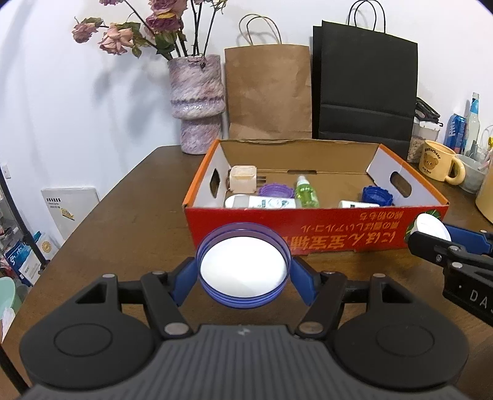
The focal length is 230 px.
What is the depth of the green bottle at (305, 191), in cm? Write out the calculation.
True span ≈ 3.0 cm
Opposite edges: (294, 196), (314, 189)
Span in pixels = √((314 - 294)² + (196 - 189)²) = 21 px
Distance from the camera = focal length · true span / span in pixels = 230 · 3.0 / 21 = 32.9 cm
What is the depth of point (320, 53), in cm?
42.7
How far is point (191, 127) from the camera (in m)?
0.509
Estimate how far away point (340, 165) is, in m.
0.424
